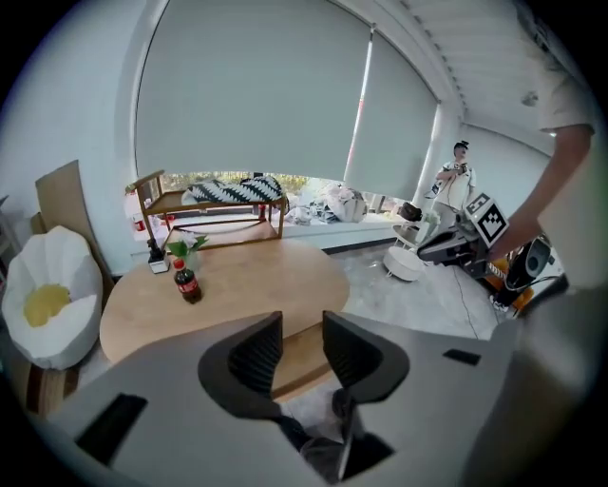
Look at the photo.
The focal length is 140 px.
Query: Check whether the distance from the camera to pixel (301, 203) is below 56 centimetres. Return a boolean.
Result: false
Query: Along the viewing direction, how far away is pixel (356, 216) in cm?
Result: 142 centimetres
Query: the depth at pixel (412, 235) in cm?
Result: 131 centimetres
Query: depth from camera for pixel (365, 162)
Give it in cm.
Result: 133 centimetres
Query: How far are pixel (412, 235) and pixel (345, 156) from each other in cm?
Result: 106 centimetres
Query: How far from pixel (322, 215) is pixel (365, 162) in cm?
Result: 76 centimetres
